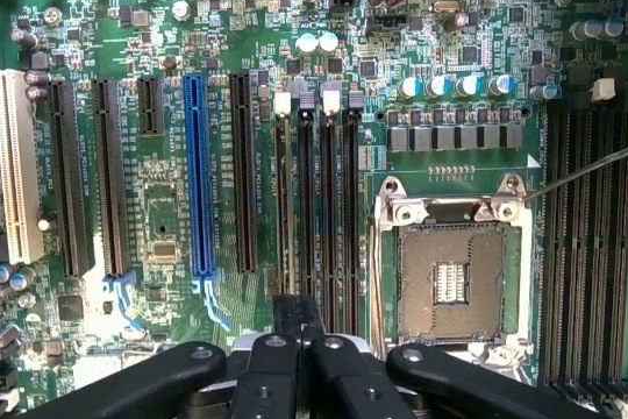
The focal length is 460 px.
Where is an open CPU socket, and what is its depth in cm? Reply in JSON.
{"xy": [457, 272], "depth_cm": 21.6}
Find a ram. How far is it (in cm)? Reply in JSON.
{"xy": [285, 214], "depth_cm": 21.3}
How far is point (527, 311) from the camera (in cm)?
21.8
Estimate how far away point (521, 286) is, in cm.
21.7
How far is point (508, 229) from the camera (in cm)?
21.3
